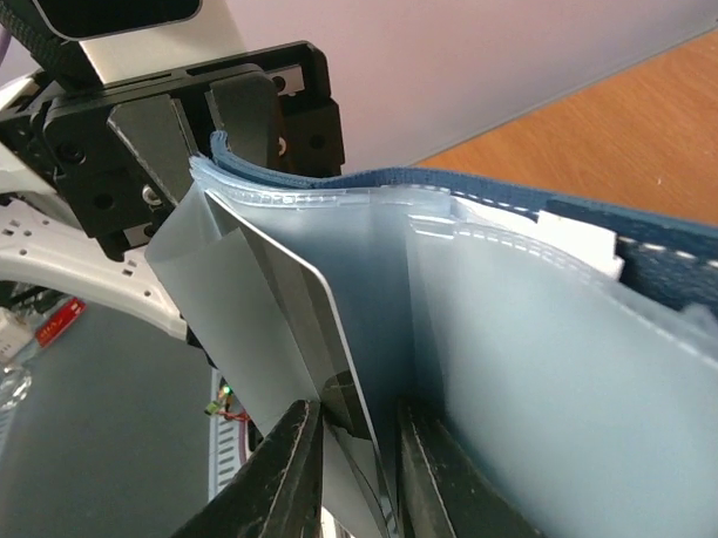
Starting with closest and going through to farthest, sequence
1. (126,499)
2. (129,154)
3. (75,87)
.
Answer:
(129,154)
(75,87)
(126,499)

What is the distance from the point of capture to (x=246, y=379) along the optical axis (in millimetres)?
108

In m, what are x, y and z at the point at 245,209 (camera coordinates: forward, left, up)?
(0.086, 0.021, 0.011)

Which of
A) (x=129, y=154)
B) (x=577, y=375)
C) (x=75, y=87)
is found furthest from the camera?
(x=75, y=87)

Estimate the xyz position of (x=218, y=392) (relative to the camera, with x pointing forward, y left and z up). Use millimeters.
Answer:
(543, 165, -145)

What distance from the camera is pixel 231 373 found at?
0.108 metres

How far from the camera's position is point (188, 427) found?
0.535 m

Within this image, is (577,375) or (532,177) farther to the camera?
(532,177)

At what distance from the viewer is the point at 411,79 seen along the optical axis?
64.7 centimetres

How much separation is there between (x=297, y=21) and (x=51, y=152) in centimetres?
50.5

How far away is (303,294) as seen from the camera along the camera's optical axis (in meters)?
0.088

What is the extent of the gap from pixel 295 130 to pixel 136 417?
1.759ft

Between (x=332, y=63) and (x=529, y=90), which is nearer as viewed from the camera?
(x=332, y=63)

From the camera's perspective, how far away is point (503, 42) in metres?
0.634

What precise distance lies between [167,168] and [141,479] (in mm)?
509

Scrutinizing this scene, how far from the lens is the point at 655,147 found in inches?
20.70

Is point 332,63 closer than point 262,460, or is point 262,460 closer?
point 262,460

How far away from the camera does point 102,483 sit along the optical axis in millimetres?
532

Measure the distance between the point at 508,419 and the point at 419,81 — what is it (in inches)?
25.46

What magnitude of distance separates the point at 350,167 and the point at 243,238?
66.2 cm

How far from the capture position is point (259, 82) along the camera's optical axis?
143 mm

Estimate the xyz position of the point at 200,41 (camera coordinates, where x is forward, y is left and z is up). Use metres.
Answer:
(0.152, 0.053, 0.076)

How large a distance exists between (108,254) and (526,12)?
2.092 feet
